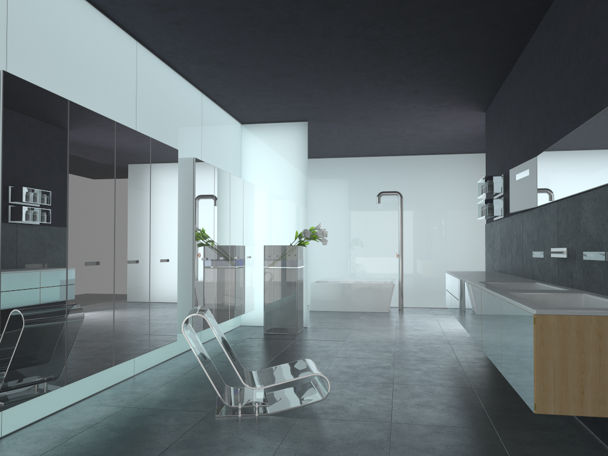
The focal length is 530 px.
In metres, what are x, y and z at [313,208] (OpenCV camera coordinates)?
(0.24, -0.80, 13.50)

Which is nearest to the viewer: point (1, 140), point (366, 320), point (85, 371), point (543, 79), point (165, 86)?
point (1, 140)

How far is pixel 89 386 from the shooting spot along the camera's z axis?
504 centimetres

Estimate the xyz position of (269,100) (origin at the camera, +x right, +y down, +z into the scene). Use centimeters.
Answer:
(-54, -221, 834)

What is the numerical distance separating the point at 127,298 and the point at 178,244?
1.74 m

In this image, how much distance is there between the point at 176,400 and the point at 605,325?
3671mm

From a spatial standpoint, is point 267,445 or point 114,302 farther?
point 114,302

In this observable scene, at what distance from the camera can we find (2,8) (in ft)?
13.0

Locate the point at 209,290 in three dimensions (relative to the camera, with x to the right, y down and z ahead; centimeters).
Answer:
(-127, 68, 711)

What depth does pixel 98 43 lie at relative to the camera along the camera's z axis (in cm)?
520

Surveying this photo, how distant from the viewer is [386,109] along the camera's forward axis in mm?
8885

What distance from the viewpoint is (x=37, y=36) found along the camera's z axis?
4335 mm

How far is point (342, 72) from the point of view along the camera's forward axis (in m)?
7.05

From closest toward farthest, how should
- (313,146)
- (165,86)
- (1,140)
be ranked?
1. (1,140)
2. (165,86)
3. (313,146)

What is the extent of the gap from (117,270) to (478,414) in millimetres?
3428

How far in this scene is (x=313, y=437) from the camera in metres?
3.95

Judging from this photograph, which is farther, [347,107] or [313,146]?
[313,146]

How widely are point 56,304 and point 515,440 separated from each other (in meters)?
3.56

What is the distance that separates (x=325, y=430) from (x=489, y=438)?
123cm

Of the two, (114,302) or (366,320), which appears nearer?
(114,302)

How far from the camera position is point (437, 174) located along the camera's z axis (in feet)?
42.5

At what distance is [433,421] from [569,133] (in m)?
2.68

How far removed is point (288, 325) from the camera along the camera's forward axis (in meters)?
8.83
